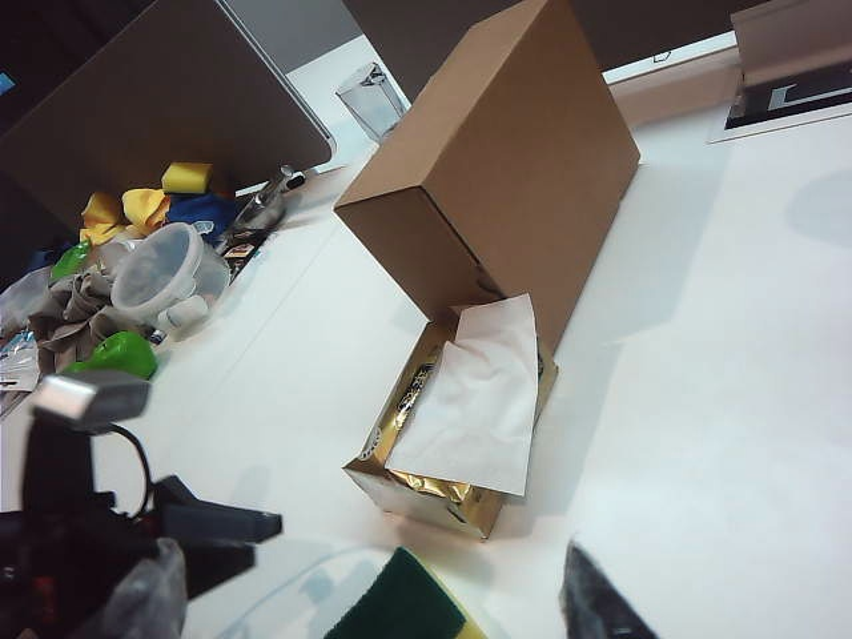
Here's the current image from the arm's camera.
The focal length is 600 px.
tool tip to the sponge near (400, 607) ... 28 centimeters
